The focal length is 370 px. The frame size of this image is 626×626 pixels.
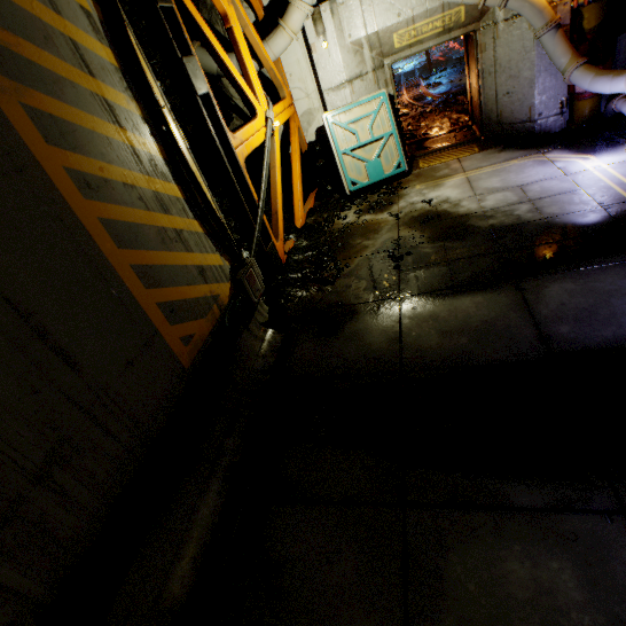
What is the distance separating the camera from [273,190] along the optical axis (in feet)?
24.4

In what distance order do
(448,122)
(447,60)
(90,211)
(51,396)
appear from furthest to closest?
1. (447,60)
2. (448,122)
3. (90,211)
4. (51,396)

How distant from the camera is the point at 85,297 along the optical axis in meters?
2.97

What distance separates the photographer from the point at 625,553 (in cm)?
249

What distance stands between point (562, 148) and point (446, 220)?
3313 mm

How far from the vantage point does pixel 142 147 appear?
3850 millimetres

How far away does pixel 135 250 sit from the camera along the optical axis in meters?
3.56

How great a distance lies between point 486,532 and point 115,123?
4840mm

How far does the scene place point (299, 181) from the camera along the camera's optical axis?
8873 mm

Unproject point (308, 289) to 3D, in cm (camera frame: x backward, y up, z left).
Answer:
(-632, 42, 8)

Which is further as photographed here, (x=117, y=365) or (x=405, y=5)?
(x=405, y=5)

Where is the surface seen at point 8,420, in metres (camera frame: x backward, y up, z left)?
(-2.33, -0.69, 1.98)

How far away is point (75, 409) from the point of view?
9.06 feet

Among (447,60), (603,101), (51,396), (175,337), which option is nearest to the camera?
(51,396)

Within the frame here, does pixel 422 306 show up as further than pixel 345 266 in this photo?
No

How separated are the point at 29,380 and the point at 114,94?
2870mm

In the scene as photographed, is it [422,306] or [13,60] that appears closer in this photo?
[13,60]

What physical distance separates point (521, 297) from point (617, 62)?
23.9 feet

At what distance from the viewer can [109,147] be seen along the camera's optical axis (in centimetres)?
342

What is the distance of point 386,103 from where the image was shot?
28.4 ft

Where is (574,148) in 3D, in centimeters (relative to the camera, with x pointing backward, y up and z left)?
(-753, 335, -529)

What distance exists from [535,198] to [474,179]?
1.78m

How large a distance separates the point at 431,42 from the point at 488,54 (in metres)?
1.31
